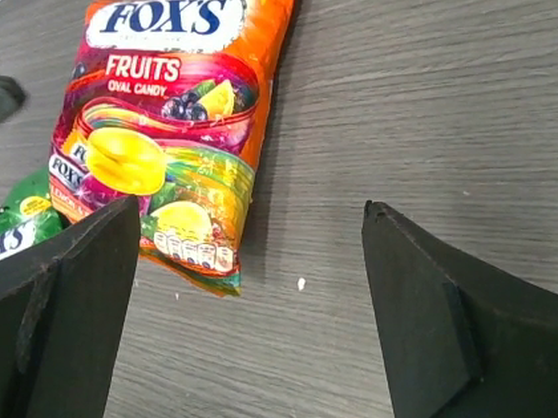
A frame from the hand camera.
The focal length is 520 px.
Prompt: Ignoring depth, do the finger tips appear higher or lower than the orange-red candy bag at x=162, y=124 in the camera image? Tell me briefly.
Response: The finger tips are lower in the camera image.

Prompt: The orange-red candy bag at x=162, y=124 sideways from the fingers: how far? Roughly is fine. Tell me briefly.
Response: For the orange-red candy bag: 42 millimetres to the left.

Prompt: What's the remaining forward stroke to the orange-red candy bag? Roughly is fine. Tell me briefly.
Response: That'd be 85 millimetres.

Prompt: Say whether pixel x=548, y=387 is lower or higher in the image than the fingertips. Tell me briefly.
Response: Pixel x=548, y=387 is lower in the image.

